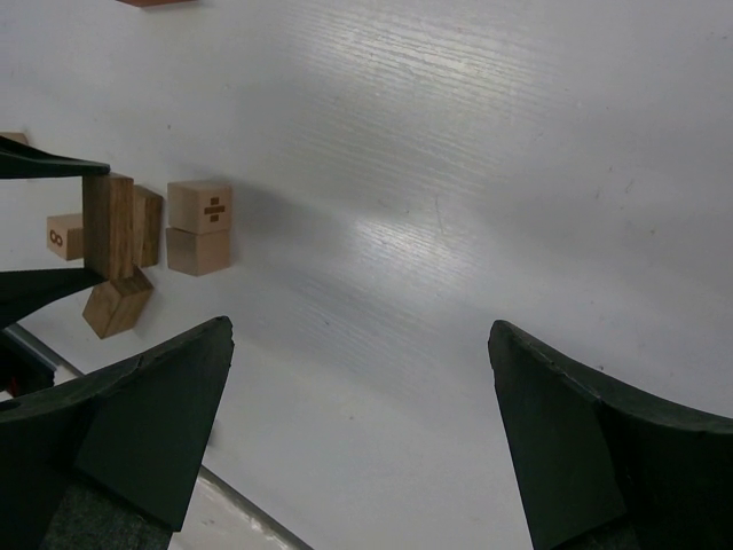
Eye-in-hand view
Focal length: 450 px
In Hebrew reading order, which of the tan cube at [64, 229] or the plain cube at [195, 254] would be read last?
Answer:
The tan cube
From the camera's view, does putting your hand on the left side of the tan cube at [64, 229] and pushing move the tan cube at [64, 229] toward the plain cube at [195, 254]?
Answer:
Yes
